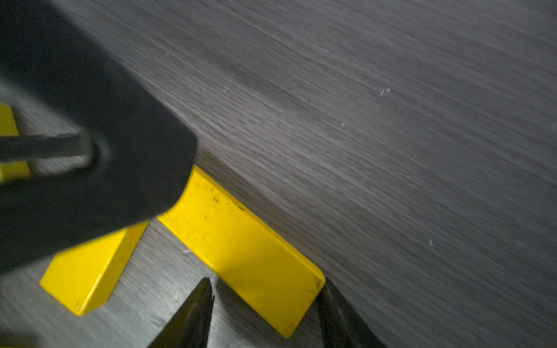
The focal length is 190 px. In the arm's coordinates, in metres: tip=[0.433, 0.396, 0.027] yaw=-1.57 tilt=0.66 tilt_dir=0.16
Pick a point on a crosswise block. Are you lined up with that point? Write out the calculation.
Crosswise block: pixel (250, 250)
Going straight down, the gripper lands at: (271, 286)
Gap right in the picture ≈ -0.008 m
Gap up in the picture ≈ 0.017 m
Picture right, in the arm's axes = (cos(yaw), sin(yaw)) = (cos(-1.57), sin(-1.57)) = (0.001, -1.000)
Picture up, in the arm's axes = (-sin(yaw), cos(yaw)) = (1.000, 0.001)
Move = gap right * picture right + gap up * picture up = -0.008 * (0.001, -1.000) + 0.017 * (1.000, 0.001) = (0.017, 0.008) m
Goal = tip + move = (0.433, 0.396) + (0.017, 0.008) = (0.450, 0.404) m
Length of the move = sqrt(0.017^2 + 0.008^2) = 0.019 m
Lined up (within 0.02 m)? 0.019 < 0.02, so yes
